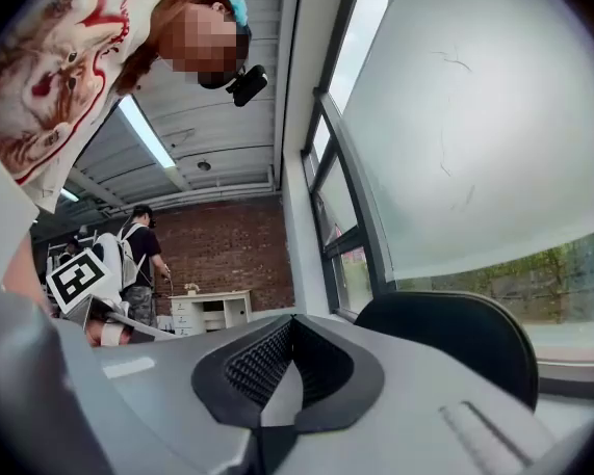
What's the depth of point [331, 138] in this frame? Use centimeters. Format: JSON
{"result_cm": 115.0}
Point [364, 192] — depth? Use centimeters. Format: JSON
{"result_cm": 91.5}
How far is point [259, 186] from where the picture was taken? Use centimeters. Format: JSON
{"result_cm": 269.4}
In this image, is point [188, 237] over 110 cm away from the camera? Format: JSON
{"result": true}
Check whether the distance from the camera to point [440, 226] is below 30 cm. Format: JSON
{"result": false}
